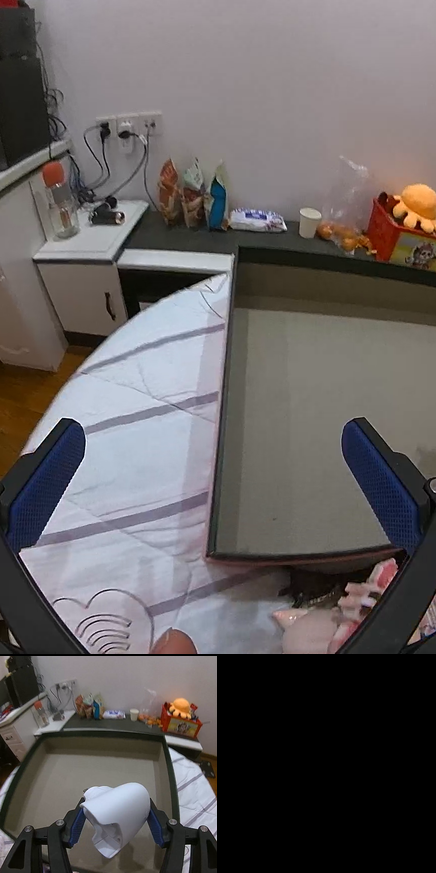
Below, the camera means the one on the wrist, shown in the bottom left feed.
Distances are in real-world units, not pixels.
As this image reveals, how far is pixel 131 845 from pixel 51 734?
0.910 feet

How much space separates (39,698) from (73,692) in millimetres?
352

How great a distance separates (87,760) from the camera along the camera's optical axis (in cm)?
24.6

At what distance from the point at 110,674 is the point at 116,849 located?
105.6 centimetres

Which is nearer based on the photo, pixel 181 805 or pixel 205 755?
pixel 181 805

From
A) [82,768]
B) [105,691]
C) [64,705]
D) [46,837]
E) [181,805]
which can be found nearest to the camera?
[46,837]

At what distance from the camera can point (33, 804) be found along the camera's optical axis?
18.7 cm

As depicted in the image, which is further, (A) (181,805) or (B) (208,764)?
(B) (208,764)

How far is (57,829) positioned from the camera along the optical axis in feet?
0.212

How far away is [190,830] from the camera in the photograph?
0.060 m

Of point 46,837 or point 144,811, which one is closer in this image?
point 46,837

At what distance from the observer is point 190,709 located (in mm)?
739

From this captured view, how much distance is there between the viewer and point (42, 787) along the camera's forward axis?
211 millimetres

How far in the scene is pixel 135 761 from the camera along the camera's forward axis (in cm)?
23.6

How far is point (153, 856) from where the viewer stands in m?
0.121

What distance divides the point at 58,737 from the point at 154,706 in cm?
92.9

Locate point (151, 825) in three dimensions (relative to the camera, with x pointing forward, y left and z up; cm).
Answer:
(8.4, -3.7, -5.2)

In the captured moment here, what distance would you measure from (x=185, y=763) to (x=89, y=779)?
21.6 cm

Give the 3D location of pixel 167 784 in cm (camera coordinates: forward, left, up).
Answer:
(16.3, -9.4, -3.1)

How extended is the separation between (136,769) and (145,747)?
50 mm

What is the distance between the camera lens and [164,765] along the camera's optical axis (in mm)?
190

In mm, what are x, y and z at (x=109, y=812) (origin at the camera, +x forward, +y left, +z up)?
(75, -1, -33)

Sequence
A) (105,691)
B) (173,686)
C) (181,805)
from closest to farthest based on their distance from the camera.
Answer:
(181,805) → (173,686) → (105,691)
